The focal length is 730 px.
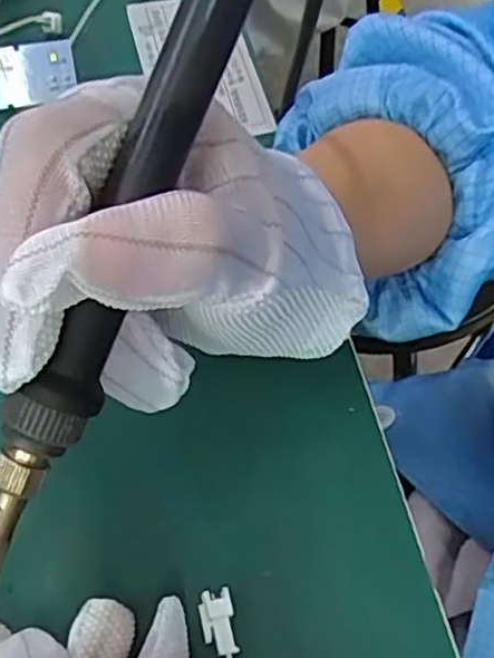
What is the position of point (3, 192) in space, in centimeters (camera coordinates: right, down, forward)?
(-4.9, -2.7, 14.9)

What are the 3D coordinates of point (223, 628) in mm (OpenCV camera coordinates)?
(-7, 88, 207)

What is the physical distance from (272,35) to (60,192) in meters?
0.877

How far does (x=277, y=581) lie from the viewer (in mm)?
221

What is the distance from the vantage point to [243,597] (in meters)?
0.216

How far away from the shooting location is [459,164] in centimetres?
28.5

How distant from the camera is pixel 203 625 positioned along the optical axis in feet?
0.684

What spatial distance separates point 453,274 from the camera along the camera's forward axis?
0.288 m

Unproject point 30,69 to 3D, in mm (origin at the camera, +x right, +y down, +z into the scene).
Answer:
(-95, -111, 328)

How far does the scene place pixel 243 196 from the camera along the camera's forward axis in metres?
0.171

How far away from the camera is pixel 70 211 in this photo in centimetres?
15.2

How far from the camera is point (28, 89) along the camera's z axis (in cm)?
33.1

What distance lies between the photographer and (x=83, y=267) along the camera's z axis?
0.460 ft
